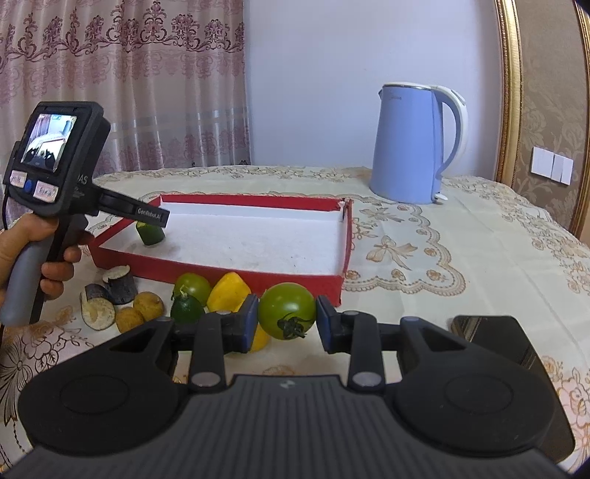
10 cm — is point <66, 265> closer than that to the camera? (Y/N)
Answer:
N
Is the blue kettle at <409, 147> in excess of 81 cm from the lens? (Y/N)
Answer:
N
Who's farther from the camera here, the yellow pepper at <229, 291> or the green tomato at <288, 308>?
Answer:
the yellow pepper
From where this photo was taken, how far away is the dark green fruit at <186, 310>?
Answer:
19.4 cm
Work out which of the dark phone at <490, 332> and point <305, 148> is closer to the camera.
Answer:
the dark phone at <490, 332>
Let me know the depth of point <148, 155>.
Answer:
107.0 cm
